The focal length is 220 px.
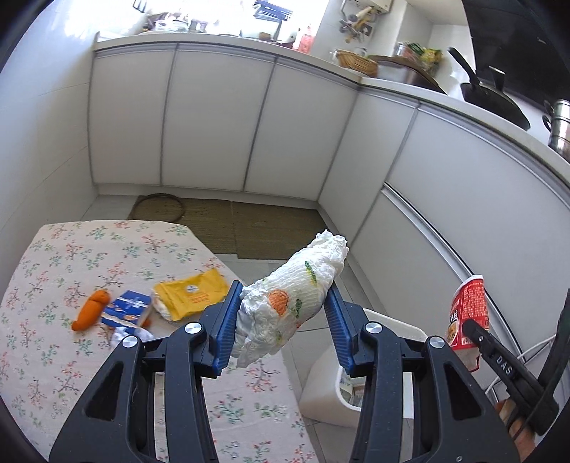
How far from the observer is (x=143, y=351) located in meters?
0.061

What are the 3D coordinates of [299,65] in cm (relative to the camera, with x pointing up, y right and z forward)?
(68.1, 5.8, 70.6)

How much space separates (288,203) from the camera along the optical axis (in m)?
1.166

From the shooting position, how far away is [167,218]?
2.822 ft

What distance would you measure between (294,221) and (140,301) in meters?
0.887

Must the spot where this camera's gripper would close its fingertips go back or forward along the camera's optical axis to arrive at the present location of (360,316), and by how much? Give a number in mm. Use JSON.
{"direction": "back", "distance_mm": 46}

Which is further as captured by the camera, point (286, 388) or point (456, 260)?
point (456, 260)

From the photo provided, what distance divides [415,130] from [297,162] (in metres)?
0.574

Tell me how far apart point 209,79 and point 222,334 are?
904 mm

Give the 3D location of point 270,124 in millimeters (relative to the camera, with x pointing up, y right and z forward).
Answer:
(459, -61, 857)

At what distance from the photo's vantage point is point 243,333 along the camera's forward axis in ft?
0.298

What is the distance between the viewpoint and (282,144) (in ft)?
3.039

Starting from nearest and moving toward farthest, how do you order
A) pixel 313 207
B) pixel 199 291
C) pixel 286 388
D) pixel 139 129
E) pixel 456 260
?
pixel 286 388 → pixel 199 291 → pixel 456 260 → pixel 139 129 → pixel 313 207

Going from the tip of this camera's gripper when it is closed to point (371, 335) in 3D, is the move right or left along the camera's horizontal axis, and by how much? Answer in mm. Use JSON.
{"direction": "right", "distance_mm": 32}

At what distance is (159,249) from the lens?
395 millimetres

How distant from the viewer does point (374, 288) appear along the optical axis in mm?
732

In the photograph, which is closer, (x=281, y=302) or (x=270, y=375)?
(x=281, y=302)

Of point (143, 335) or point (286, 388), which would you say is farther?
point (286, 388)

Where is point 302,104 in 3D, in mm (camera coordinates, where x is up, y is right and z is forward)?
(548, 75, 825)

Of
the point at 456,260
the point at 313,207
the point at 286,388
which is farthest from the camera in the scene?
the point at 313,207

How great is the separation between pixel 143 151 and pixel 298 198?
2.650 ft

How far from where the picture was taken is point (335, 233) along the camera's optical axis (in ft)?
3.511

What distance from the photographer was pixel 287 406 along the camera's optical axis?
241 millimetres

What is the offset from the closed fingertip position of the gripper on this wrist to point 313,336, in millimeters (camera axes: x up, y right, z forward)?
(-290, 90, 503)

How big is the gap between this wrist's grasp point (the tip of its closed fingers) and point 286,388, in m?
0.238

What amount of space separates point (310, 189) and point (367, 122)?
1.510ft

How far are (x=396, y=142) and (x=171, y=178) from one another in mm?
945
